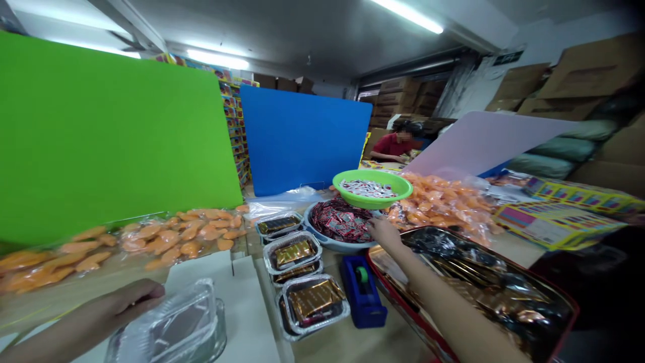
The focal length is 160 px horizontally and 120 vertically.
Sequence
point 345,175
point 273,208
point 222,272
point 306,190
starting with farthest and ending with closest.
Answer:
point 306,190 → point 345,175 → point 273,208 → point 222,272

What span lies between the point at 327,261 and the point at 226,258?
28.2cm

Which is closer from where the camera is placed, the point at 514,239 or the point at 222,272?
the point at 222,272

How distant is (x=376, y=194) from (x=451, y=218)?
0.36 metres

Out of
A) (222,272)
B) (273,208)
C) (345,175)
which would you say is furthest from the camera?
(345,175)

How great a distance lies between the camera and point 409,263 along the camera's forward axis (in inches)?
12.07

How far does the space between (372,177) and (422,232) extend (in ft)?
1.17

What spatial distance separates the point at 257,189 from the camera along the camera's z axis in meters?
0.79

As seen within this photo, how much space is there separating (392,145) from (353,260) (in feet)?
6.33

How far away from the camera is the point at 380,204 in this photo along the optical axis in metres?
0.60

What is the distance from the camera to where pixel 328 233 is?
0.50 metres

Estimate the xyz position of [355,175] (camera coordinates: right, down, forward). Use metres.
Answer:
(0.199, -0.036, 0.780)

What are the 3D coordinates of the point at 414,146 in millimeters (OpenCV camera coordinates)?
(1395, -650, 2217)

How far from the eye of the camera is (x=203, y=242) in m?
0.48

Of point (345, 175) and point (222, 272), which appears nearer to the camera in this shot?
point (222, 272)

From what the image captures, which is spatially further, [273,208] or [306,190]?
[306,190]

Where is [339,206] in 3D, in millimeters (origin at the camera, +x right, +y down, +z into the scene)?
(98, 134, 640)

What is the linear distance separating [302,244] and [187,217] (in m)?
0.45

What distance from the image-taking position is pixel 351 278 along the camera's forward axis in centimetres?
37.0

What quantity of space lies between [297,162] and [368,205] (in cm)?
42.7

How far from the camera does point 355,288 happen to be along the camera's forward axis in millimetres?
352

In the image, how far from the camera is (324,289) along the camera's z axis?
13.45 inches

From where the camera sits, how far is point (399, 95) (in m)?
2.97
